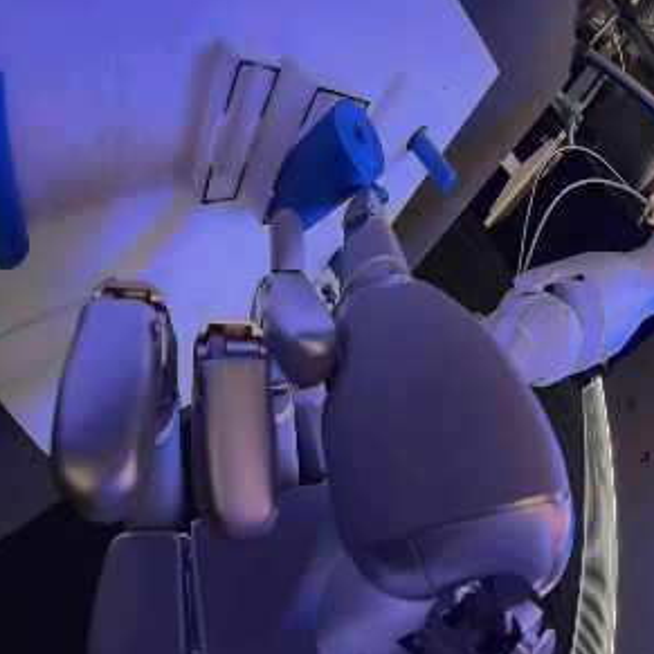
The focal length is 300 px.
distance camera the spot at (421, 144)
Around 20.7 cm.
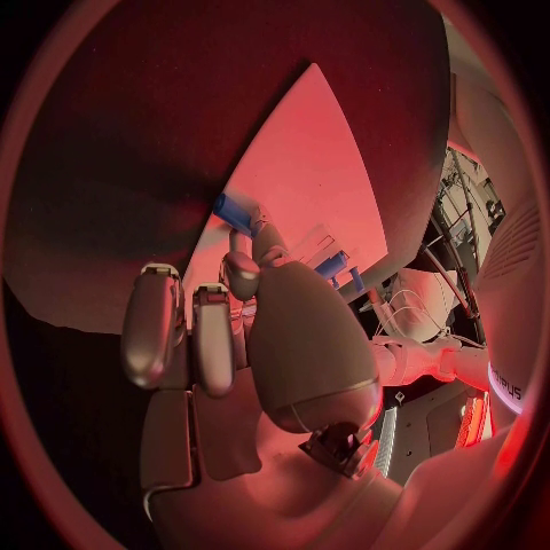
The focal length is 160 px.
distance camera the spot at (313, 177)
Around 11.4 cm.
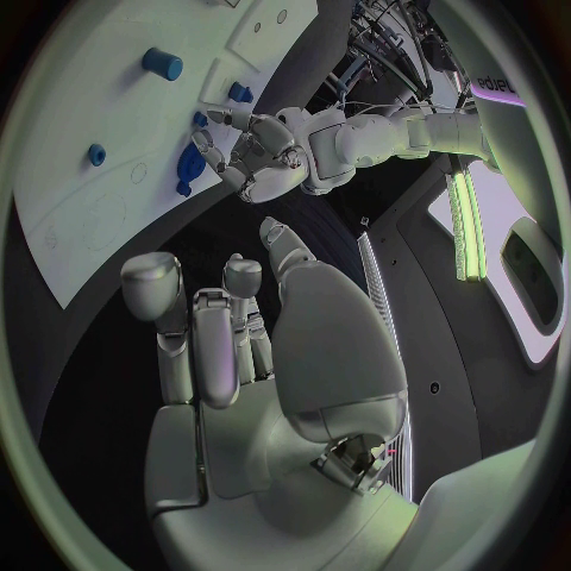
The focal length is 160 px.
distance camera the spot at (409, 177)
Around 215.2 cm.
